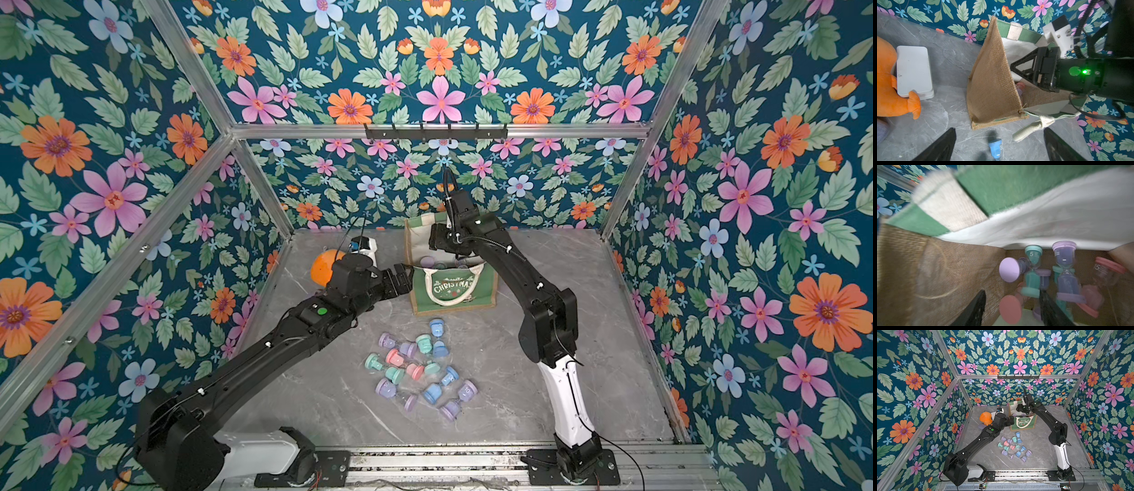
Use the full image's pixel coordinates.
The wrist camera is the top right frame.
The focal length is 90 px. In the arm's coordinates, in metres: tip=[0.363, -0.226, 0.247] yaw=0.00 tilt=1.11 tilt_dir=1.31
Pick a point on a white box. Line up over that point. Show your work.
White box: at (913, 70)
Where the gripper would land: (965, 139)
Error right in the picture ≈ -0.168 m
Error up in the picture ≈ 0.140 m
Picture right, in the arm's axes = (cos(yaw), sin(yaw)) = (cos(0.00), sin(0.00)) = (1.000, 0.000)
Picture up, in the arm's axes = (-sin(yaw), cos(yaw)) = (0.000, 1.000)
Move = error right * picture right + error up * picture up = -0.168 * (1.000, 0.000) + 0.140 * (0.000, 1.000) = (-0.168, 0.140) m
New position = tip + move = (0.363, -0.226) + (-0.168, 0.140) = (0.195, -0.086) m
Distance to move = sqrt((-0.168)^2 + 0.140^2) = 0.219 m
Lined up already (within 0.02 m)? 0.219 >= 0.02, so no
